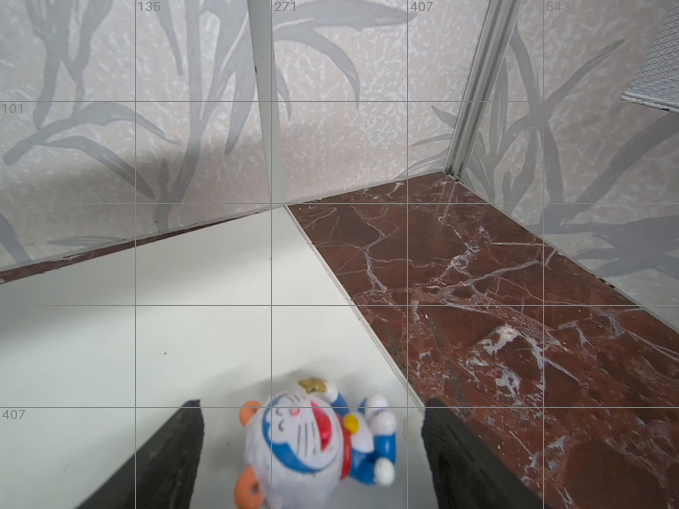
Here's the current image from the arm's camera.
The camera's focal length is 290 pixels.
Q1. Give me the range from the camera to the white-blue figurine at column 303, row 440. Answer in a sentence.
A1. The camera sees the white-blue figurine at column 303, row 440 at a depth of 0.080 metres.

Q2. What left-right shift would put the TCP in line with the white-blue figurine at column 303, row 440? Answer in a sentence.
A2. I need to move sideways to line up with the white-blue figurine at column 303, row 440, and the move is 0.002 metres left.

